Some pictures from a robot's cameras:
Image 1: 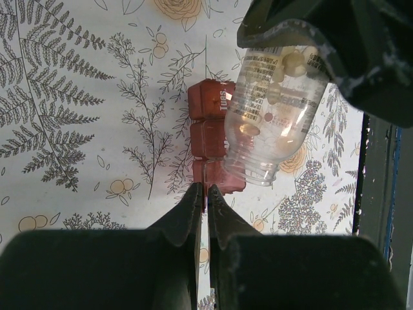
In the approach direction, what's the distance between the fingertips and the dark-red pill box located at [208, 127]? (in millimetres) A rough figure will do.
Approximately 49 millimetres.
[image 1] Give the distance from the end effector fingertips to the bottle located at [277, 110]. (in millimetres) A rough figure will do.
61 millimetres.
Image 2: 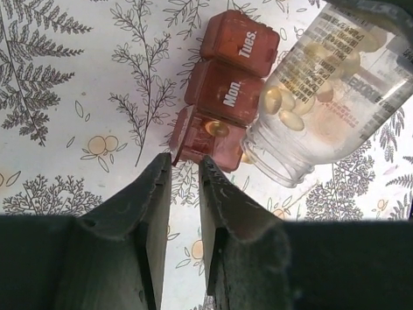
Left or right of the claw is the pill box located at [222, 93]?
The pill box located at [222, 93]? right.
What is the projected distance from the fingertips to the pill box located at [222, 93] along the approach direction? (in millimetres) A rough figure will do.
Around 46 millimetres to go.
